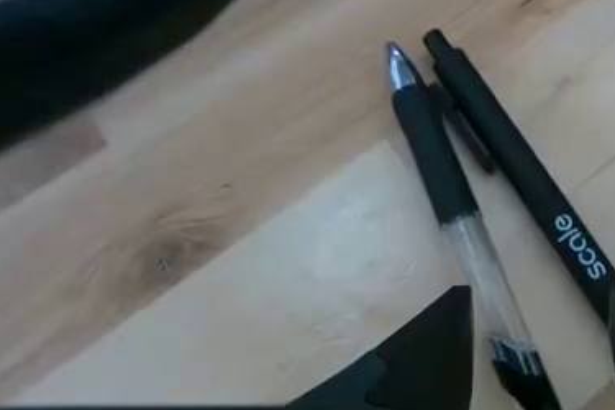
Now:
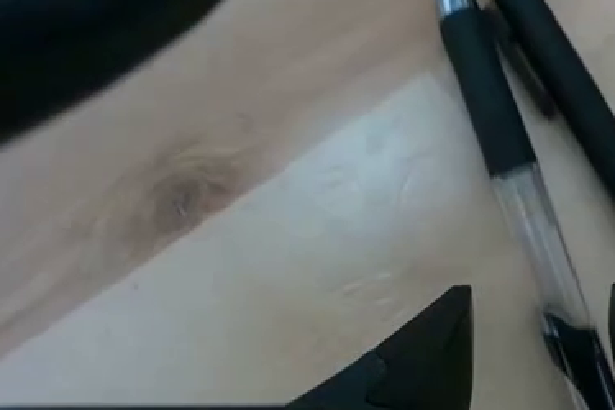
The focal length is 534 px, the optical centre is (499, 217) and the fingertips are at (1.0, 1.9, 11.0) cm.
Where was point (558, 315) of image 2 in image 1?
[504, 342]
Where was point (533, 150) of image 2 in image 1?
[475, 199]
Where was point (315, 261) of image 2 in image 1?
[286, 306]
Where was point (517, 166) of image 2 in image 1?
[462, 212]
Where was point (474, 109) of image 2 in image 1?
[424, 167]
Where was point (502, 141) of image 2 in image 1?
[448, 191]
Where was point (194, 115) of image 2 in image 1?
[180, 184]
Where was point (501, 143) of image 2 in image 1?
[447, 193]
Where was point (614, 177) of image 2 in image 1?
[546, 218]
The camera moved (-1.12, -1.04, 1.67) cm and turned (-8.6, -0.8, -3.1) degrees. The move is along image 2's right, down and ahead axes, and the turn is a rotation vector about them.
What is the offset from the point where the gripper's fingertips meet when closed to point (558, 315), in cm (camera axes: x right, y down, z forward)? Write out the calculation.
In image 1: (504, 342)
Lens distortion: small
Corrected for the turn = (504, 342) rotated by (8.6, 0.8, 3.1) degrees = (507, 260)
Disparity in y = 260 - 315 = -55 px
Pixels from centre = 260 - 217 = 43 px
Depth = (focal length * move down - pixels from centre * move ahead) / disparity = (534 * (-1.04) - 43 * 1.67) / (-55) = (-555.36 - 71.81) / (-55) = -627.17 / (-55) = 11.4 cm
Right of the camera = (x - centre x) * depth / focal length = (558 - 499) * 11.4 / 534 = 1.3 cm
Down from the camera = (y - centre y) * depth / focal length = (315 - 217) * 11.4 / 534 = 2.1 cm
From the fingertips = (right, down, depth) - fingertips = (1.3, 2.1, 11.4) - (1.0, 1.9, 11.0) = (0.3, 0.2, 0.4) cm
Between the fingers? yes
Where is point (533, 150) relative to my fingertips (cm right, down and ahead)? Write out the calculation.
In image 1: (475, 199)
Lens distortion: small
Corrected for the turn = (475, 199) rotated by (8.6, 0.8, 3.1) degrees = (485, 117)
Disparity in x = 485 - 533 = -48 px
Pixels from centre = 485 - 499 = -14 px
Depth = (focal length * move right - pixels from centre * move ahead) / disparity = (534 * (-1.12) - (-14) * 1.67) / (-48) = (-598.08 - (-23.38)) / (-48) = -574.7 / (-48) = 12.0 cm
Right of the camera = (x - centre x) * depth / focal length = (533 - 499) * 12.0 / 534 = 0.8 cm
Down from the camera = (y - centre y) * depth / focal length = (150 - 217) * 12.0 / 534 = -1.5 cm
From the fingertips = (right, down, depth) - fingertips = (0.8, -1.5, 12.0) - (1.0, 1.9, 11.0) = (-0.2, -3.4, 1.0) cm
Between the fingers? no
